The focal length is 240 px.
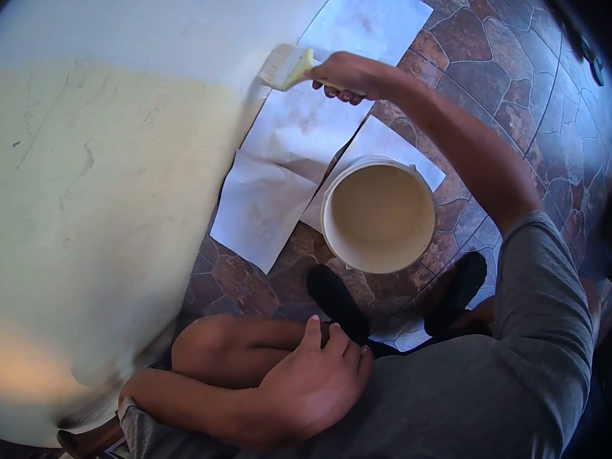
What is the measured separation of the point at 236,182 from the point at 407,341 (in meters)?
0.686

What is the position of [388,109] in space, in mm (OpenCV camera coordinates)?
(181, -255, 436)

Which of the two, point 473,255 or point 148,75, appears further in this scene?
point 473,255

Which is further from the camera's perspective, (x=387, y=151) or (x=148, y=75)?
(x=387, y=151)

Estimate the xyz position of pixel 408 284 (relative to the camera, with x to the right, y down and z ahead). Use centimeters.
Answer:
(27.0, 14.1, 56.0)

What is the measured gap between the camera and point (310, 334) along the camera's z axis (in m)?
0.220

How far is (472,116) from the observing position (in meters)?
0.194

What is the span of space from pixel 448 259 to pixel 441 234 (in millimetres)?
72

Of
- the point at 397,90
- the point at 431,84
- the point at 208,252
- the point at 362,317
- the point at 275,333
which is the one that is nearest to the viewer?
the point at 397,90

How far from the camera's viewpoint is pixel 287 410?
143mm

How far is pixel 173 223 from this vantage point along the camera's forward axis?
46.9 cm

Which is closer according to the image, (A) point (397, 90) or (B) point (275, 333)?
(A) point (397, 90)

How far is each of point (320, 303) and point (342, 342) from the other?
43.2 centimetres

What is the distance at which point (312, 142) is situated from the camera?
49.0 centimetres

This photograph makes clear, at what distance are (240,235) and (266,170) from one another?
203mm

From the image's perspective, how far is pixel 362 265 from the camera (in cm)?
37.8

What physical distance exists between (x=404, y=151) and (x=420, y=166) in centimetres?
4.6

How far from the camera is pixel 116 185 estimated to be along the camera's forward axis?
0.801ft

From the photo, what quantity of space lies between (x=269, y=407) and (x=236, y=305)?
0.652 meters

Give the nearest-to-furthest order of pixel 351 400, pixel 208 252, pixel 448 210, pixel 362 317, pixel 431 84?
pixel 351 400, pixel 431 84, pixel 448 210, pixel 362 317, pixel 208 252

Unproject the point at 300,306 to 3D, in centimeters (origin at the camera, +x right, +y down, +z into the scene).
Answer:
(-1.3, 22.9, 67.2)

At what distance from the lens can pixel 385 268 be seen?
37.2cm

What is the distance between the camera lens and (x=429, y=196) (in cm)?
30.6
